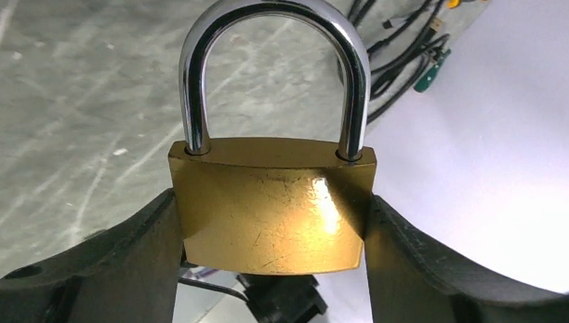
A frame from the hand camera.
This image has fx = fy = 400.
nearest pick (the point at <456, 313>, the point at <75, 230>): the point at <456, 313>
nearest pick (the point at <465, 86>, the point at <172, 114>): the point at <172, 114>
nearest pick (the point at <29, 246>, the point at <317, 88>): the point at <29, 246>
the point at <427, 288> z distance from camera: 7.5 cm
the point at <29, 246>–the point at <456, 313> distance: 26.8 cm
point-to-point distance the point at <172, 114>–the point at <427, 288>: 20.5 cm
distance the point at <75, 230> to the point at <317, 88>: 22.9 cm
